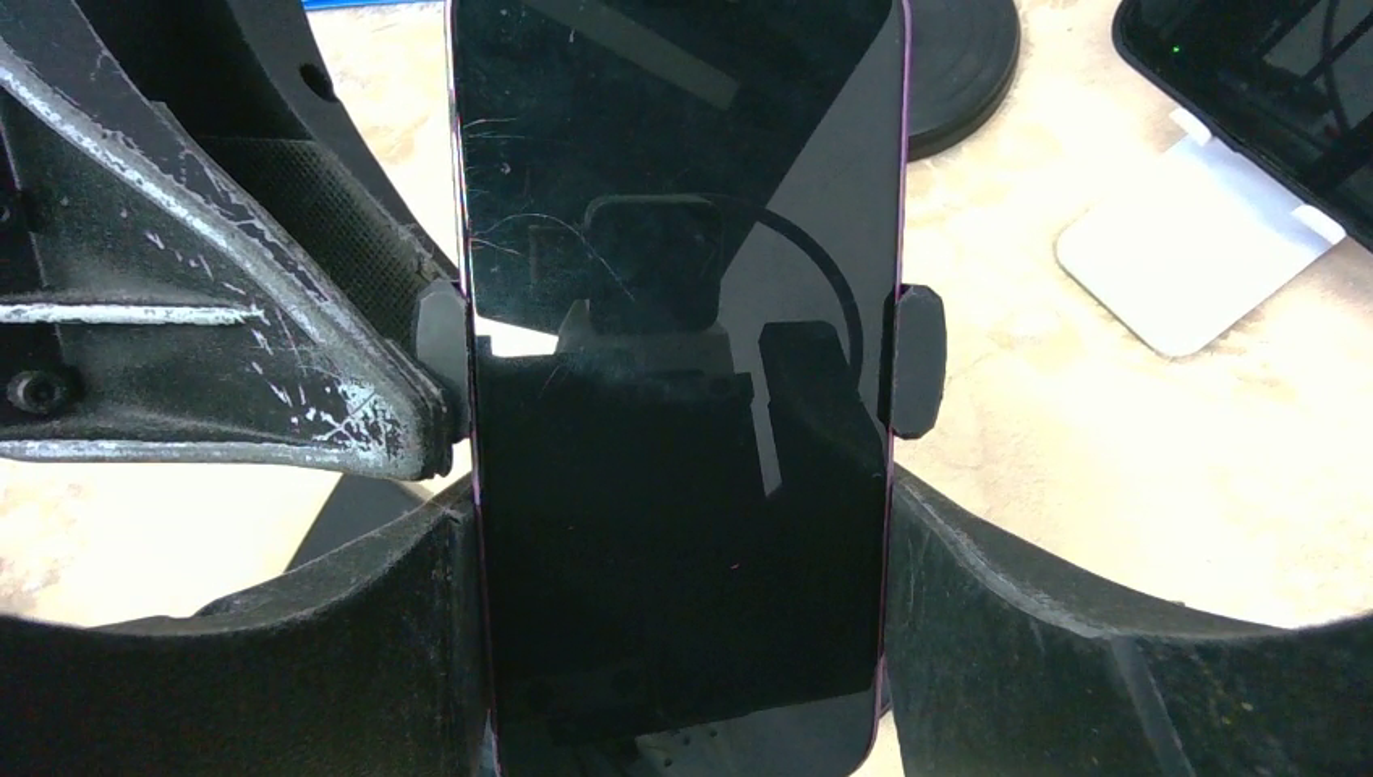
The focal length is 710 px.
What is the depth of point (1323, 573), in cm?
23.6
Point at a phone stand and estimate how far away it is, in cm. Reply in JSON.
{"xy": [1198, 242], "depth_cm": 26.6}
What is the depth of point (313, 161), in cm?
13.0
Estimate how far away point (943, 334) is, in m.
0.12
